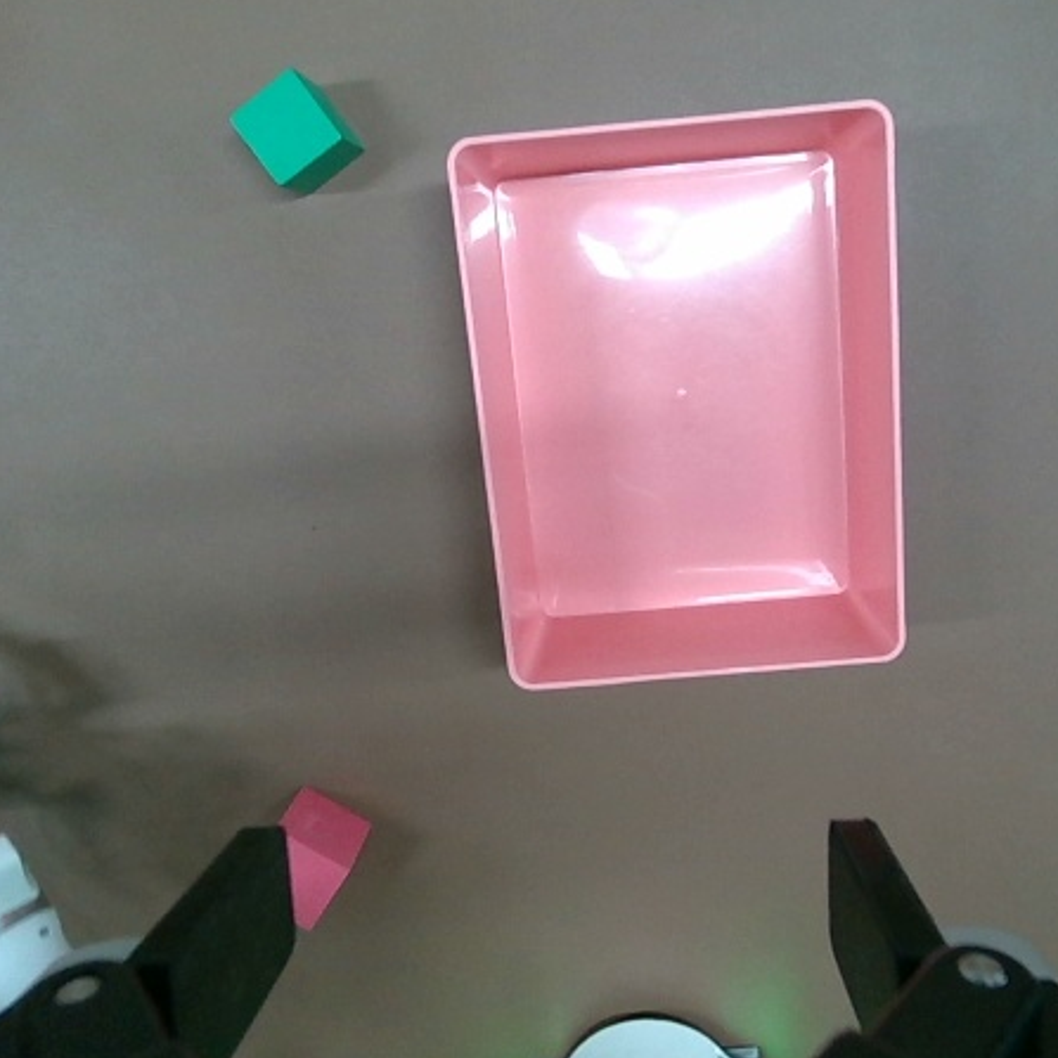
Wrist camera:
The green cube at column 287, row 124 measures 0.054m across.
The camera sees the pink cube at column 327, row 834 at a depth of 0.657m.
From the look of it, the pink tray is 0.598m from the camera.
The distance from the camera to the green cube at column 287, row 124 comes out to 0.534m.
